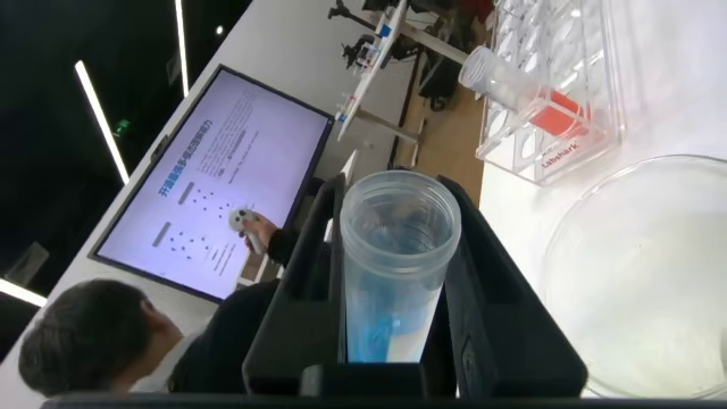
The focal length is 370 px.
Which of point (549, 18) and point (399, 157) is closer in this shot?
point (549, 18)

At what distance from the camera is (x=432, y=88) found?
291.8 cm

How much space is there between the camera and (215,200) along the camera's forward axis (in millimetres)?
2806

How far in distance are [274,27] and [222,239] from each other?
7.894ft

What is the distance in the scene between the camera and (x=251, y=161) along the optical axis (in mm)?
3027

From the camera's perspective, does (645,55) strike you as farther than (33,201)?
No

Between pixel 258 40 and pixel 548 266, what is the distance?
4.067 metres

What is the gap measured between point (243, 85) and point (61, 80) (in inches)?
83.48

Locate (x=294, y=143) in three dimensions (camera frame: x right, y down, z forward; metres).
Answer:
(-0.553, -0.525, 3.246)

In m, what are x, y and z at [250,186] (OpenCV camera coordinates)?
(-0.859, -0.130, 2.951)

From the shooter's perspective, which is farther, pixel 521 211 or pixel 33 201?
pixel 33 201

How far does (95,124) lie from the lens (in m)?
4.298

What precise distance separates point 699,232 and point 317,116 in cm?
336.7

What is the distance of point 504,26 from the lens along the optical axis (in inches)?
16.07

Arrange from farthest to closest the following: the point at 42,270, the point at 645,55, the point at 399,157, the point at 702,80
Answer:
the point at 42,270 > the point at 399,157 > the point at 645,55 > the point at 702,80

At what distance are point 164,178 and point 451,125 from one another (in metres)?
2.184

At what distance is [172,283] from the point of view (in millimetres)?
2538

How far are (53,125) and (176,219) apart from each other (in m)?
2.442

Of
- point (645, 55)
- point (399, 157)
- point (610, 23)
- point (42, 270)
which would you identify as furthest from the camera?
point (42, 270)

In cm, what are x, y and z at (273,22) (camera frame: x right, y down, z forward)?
(-89.2, -191.8, 386.7)

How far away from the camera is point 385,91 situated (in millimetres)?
4339

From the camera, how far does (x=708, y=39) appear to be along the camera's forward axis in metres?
0.239

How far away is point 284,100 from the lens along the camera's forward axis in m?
3.346
